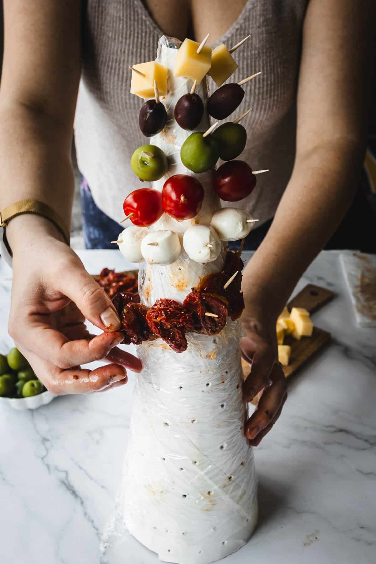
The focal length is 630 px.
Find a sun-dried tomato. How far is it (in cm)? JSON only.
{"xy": [170, 323], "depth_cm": 37.5}
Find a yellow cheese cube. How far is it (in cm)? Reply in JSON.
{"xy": [192, 61], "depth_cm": 34.1}
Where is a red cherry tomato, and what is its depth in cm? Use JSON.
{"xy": [182, 196], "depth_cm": 34.9}
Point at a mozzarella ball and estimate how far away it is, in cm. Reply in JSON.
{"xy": [232, 223], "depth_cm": 36.9}
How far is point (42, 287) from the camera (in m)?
0.426
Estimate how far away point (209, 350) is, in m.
0.400
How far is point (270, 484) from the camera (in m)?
0.506
